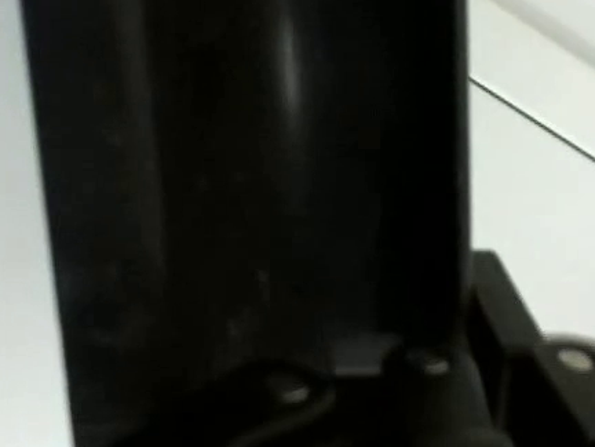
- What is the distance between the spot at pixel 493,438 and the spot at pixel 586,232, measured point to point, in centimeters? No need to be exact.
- 60 cm.
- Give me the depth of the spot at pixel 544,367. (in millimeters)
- 129 mm.
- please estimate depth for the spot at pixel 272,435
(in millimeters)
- 113 mm.
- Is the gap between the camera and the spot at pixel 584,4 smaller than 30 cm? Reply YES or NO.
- NO.
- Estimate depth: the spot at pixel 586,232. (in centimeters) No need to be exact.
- 68 cm.
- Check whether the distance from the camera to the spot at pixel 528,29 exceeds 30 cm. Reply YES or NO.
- YES.
